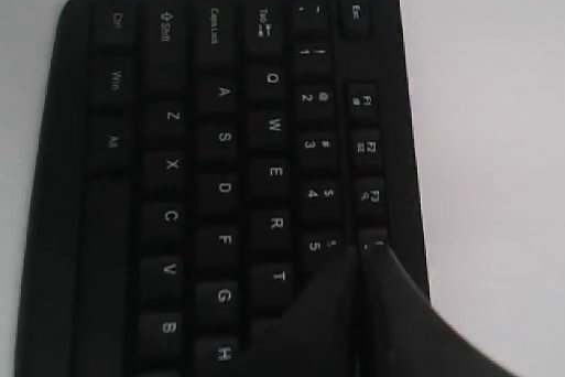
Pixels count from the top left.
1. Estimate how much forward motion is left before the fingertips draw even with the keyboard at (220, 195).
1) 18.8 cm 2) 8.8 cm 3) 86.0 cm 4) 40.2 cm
2)
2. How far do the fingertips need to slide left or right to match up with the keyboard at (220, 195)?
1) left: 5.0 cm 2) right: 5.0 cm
1)
